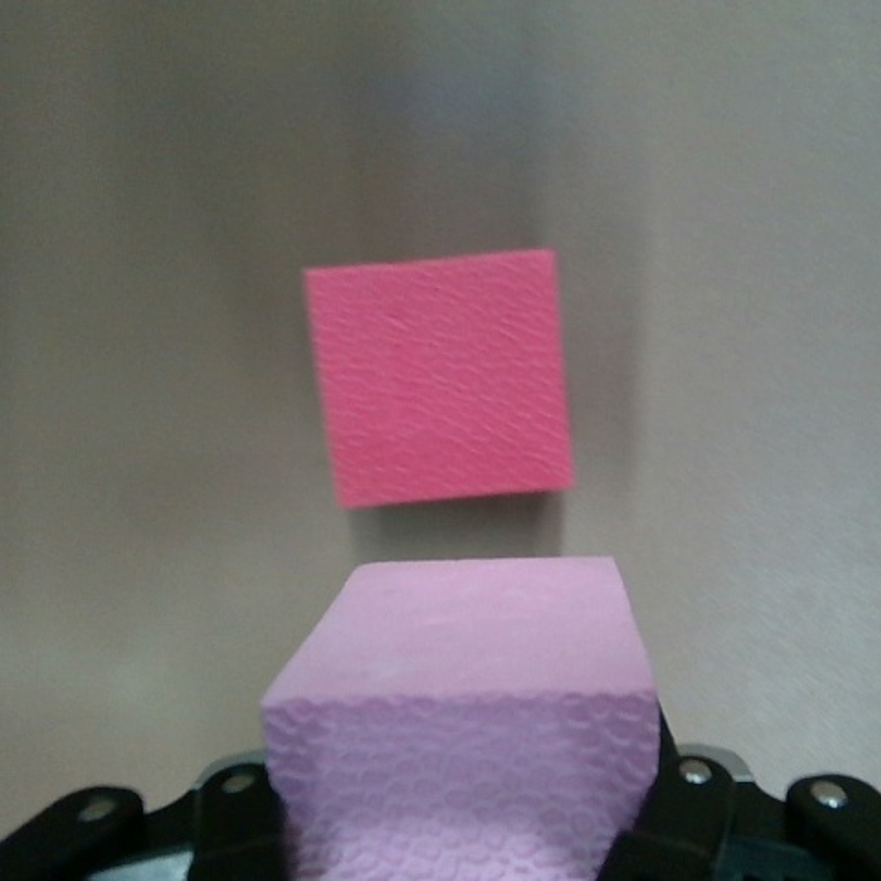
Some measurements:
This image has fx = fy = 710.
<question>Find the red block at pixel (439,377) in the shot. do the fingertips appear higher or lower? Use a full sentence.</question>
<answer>In the shot, the fingertips appear lower than the red block at pixel (439,377).</answer>
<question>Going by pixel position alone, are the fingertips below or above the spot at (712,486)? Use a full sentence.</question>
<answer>In the frame, the fingertips are below the spot at (712,486).</answer>
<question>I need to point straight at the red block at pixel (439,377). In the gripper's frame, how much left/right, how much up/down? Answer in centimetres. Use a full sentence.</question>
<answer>In the gripper frame, pointing the fingers straight at the red block at pixel (439,377) calls for a shift of 1.2 centimetres to the left and 7.4 centimetres up.</answer>
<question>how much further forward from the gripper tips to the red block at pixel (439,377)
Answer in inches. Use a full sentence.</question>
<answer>The along-axis distance from the fingertips to the red block at pixel (439,377) works out to 0.8 inches.</answer>
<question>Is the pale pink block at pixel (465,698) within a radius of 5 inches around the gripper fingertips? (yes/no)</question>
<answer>Yes.</answer>
